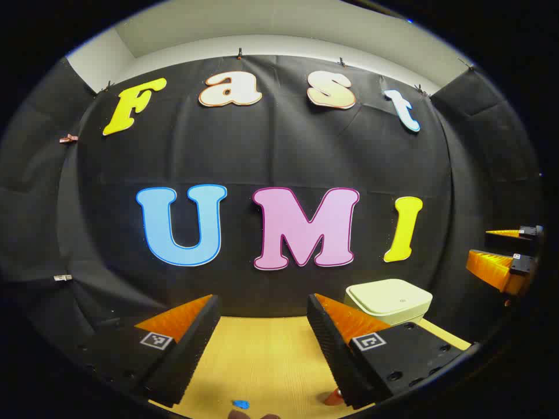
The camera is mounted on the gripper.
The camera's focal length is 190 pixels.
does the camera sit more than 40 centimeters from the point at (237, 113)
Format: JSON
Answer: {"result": true}
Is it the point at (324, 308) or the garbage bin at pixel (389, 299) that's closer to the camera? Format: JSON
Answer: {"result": "point at (324, 308)"}
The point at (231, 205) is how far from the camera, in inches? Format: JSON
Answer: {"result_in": 22}
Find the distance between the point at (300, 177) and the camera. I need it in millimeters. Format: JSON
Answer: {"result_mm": 589}
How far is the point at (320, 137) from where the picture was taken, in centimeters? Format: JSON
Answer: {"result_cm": 60}
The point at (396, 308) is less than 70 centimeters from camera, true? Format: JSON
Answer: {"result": true}
